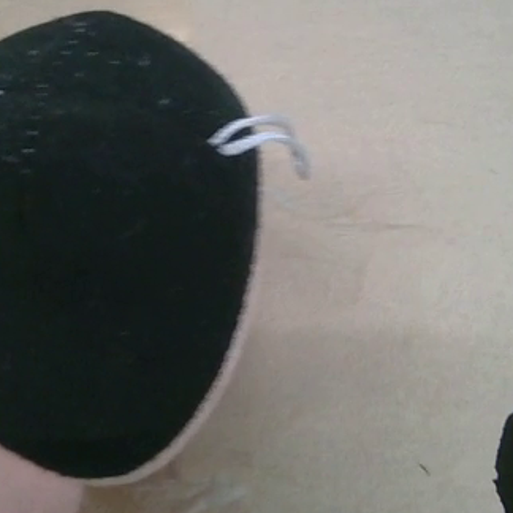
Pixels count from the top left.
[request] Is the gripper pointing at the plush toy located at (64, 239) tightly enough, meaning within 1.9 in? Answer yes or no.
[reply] yes
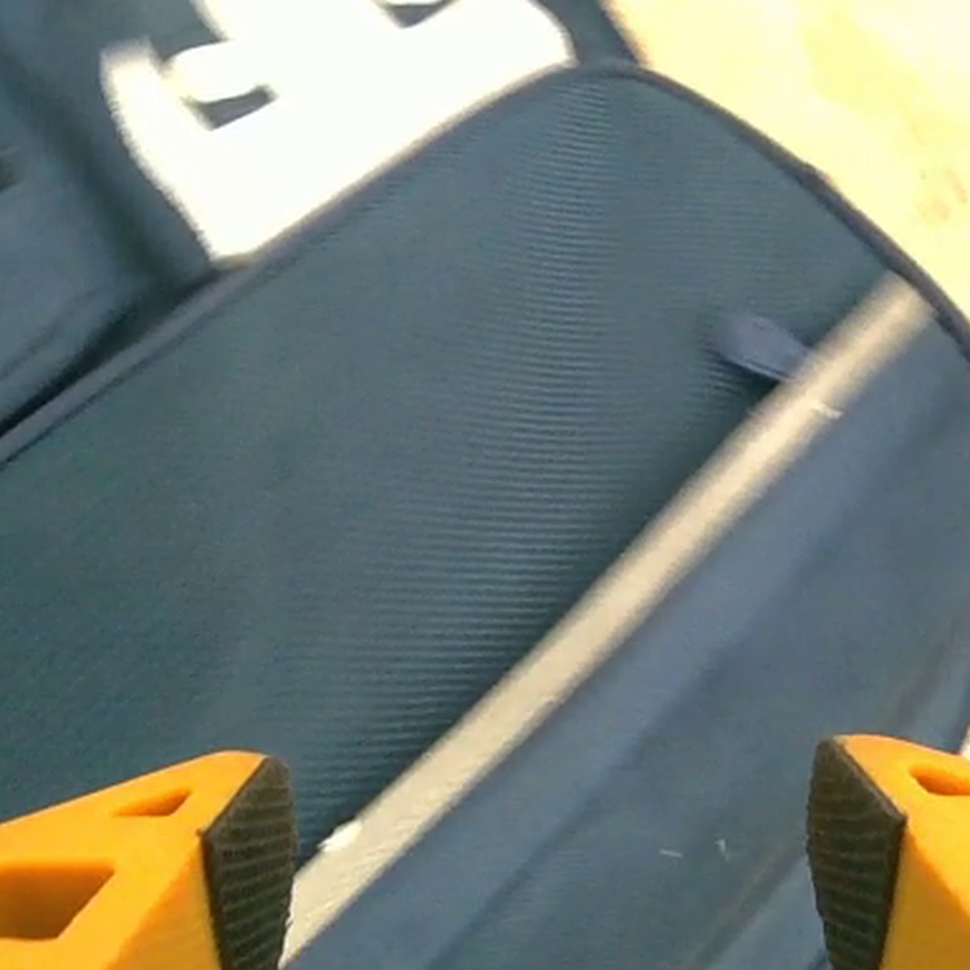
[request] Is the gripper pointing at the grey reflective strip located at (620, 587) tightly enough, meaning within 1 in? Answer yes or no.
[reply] no
